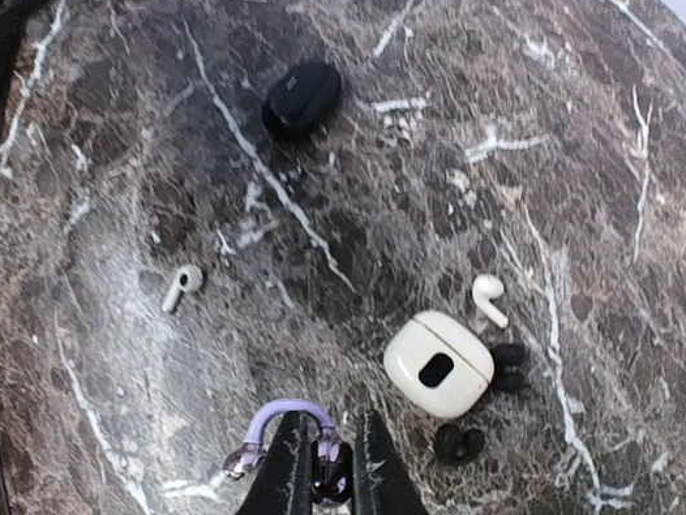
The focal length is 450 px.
<question>Which side should I shove the dark earbud seen at column 459, row 449 from, right or left, so it slides out of the frame across the closer side edge?
(1) left (2) right</question>
<answer>1</answer>
<question>Would the dark earbud seen at column 459, row 449 get closer to the centre if the camera's view shifted left?
(1) no (2) yes</question>
<answer>1</answer>
<question>If you slide a sheet of paper up over the printed photo from its bottom edge, which of the dark earbud seen at column 459, row 449 or the tiny white earbud seen at column 488, row 287 gets hidden first?
(1) the dark earbud (2) the tiny white earbud</question>
<answer>1</answer>
